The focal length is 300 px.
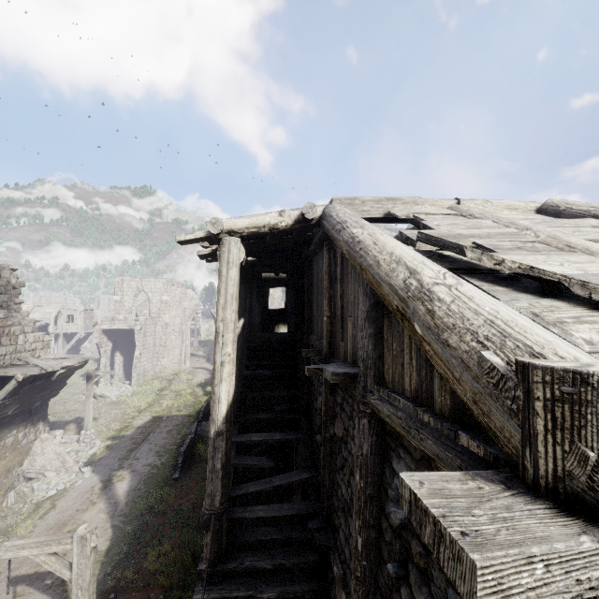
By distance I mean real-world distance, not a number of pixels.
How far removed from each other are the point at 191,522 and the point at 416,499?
14760 millimetres

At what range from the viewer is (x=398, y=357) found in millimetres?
2914

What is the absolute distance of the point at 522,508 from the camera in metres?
1.08

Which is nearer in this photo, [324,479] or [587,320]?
[587,320]

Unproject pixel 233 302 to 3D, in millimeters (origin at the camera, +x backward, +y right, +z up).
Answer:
(-5824, -1283, -64)

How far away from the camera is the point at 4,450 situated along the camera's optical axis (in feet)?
43.5

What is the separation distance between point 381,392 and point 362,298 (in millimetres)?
1127

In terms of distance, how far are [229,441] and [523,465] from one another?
17.4 feet

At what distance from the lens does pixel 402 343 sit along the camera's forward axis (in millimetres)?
2838

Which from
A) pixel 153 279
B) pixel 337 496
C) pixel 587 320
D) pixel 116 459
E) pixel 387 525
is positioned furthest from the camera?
pixel 153 279

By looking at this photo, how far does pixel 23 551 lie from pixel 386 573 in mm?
6576

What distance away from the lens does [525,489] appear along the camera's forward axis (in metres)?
1.20

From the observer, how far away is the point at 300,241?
777 cm

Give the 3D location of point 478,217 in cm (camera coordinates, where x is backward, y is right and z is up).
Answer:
(-528, 316, 144)

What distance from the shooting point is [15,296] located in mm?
16125

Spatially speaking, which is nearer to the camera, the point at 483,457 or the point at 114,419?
the point at 483,457

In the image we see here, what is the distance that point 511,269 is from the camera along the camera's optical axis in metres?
2.41

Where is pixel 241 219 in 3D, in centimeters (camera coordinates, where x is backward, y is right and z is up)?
(-594, -114, 159)

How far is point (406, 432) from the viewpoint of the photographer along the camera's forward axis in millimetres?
2418

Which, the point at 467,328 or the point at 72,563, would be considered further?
the point at 72,563

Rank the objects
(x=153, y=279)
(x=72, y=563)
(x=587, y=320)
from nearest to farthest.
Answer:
(x=587, y=320)
(x=72, y=563)
(x=153, y=279)

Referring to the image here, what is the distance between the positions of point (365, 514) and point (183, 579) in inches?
414

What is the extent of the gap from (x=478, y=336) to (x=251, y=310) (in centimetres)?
904
